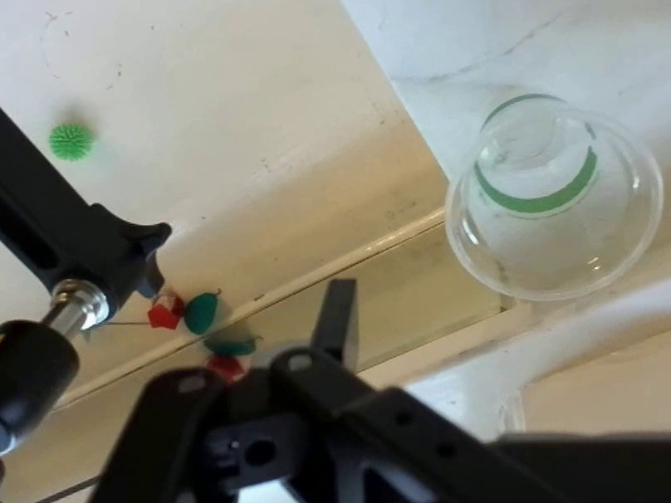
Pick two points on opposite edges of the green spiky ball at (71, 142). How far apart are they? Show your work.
Real span ≈ 4.6 cm
Opposite edges: (49, 142), (93, 142)
Span in pixels = 93 − 49 = 44 px
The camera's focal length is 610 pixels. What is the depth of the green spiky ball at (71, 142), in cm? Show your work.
Depth = focal length × real span ÷ span in pixels = 610 × 4.6 ÷ 44 = 63.8 cm
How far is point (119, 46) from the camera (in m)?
0.578
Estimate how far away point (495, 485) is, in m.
0.076
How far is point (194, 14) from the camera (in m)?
0.560
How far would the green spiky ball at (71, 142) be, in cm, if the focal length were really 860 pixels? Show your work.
Depth = focal length × real span ÷ span in pixels = 860 × 4.6 ÷ 44 = 89.9 cm
